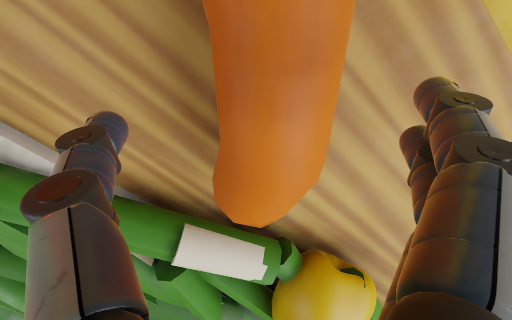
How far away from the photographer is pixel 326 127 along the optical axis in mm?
181

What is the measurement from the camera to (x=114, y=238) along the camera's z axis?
69mm

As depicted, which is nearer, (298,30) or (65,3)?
(298,30)

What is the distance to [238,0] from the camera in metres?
0.13

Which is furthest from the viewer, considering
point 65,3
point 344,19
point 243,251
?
point 243,251

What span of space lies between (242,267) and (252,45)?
0.28 m

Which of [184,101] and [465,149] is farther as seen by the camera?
[184,101]

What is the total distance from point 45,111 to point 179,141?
143 millimetres

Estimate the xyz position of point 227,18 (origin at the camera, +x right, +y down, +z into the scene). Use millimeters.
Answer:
(-15, -73, 139)

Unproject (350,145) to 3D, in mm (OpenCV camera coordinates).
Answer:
(106, -16, 304)

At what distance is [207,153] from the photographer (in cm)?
31.7

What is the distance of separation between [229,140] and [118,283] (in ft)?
0.45

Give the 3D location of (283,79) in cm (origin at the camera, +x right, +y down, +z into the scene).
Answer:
(1.5, -4.4, 14.7)

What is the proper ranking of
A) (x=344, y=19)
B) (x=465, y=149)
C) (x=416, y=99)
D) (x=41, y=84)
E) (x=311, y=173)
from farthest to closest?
(x=41, y=84)
(x=311, y=173)
(x=344, y=19)
(x=416, y=99)
(x=465, y=149)

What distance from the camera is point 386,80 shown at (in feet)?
0.85

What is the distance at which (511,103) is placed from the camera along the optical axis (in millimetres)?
268

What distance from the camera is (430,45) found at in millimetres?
238

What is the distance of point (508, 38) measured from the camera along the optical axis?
0.29 m

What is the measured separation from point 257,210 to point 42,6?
0.25 meters

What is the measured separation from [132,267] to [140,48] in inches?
9.23

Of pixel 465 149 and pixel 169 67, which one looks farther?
pixel 169 67

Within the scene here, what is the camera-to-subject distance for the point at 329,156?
314 millimetres

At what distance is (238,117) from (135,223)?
0.720ft
